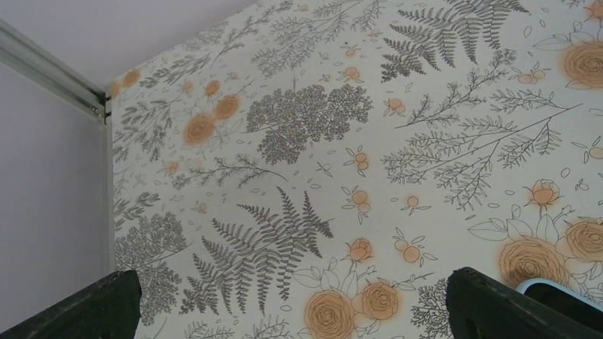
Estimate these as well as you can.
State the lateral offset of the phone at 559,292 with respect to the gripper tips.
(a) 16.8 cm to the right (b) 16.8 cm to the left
(a)
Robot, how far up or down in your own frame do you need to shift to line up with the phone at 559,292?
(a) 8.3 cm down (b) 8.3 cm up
(a)
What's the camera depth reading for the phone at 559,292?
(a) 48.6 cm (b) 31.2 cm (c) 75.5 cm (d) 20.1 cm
(d)
